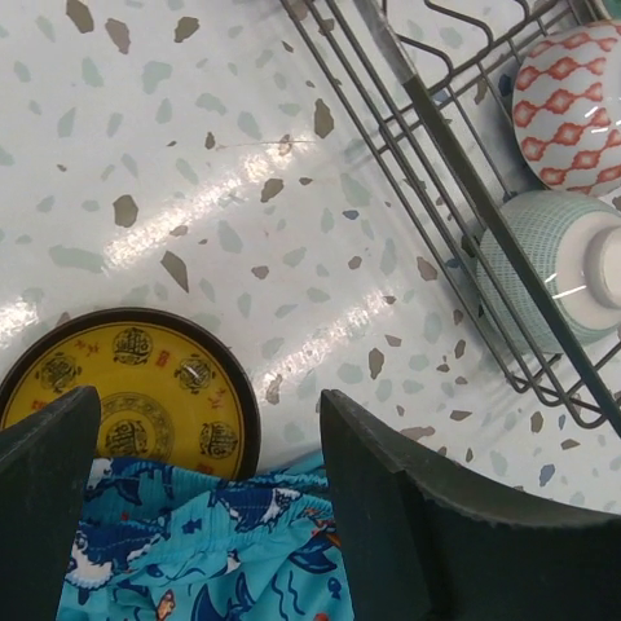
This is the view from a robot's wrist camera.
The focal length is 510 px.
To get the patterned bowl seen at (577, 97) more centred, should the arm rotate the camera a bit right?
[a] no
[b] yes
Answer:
b
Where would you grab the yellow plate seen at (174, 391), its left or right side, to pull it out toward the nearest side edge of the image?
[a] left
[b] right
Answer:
a
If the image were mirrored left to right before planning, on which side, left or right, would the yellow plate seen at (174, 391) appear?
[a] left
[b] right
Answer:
b
